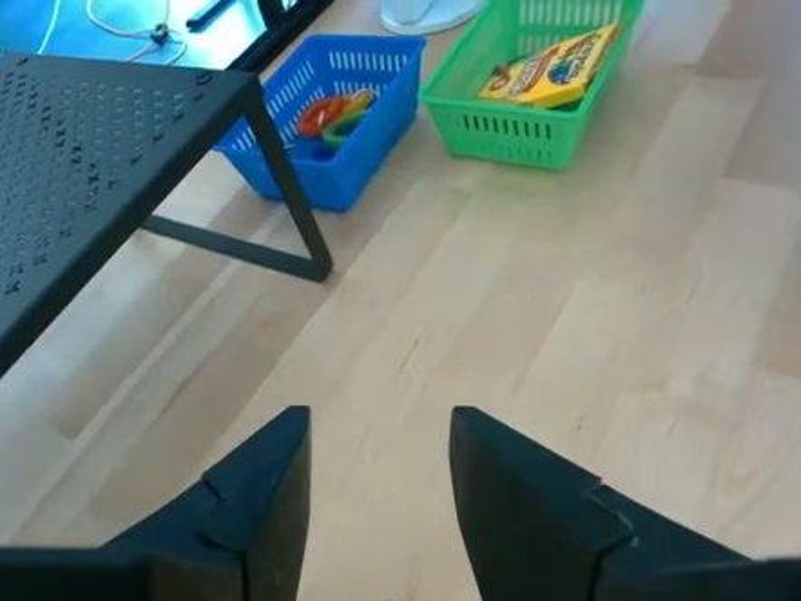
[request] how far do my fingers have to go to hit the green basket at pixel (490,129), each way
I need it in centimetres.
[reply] 10 to the right, 5 up, 33 forward
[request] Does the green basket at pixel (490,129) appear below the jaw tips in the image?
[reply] no
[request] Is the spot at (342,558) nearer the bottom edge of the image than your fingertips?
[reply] yes
